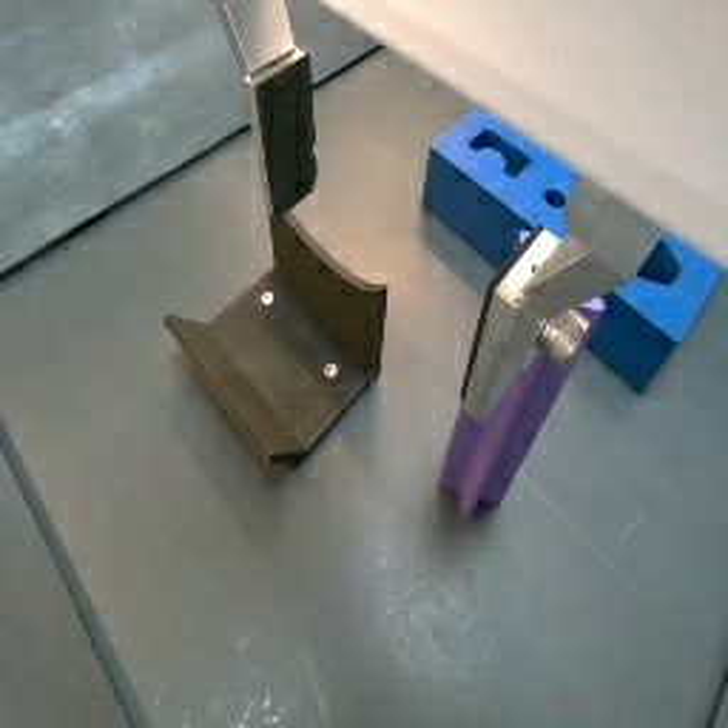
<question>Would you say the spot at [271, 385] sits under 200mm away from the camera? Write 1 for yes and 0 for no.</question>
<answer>0</answer>
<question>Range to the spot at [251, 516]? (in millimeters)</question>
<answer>Around 293mm.</answer>
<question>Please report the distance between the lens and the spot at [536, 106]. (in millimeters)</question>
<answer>Around 72mm.</answer>
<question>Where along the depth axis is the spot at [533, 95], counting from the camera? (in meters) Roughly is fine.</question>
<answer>Around 0.07m.</answer>
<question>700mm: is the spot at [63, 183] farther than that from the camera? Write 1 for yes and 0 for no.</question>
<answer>0</answer>
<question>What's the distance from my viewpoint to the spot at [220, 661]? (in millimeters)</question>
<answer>Around 254mm.</answer>
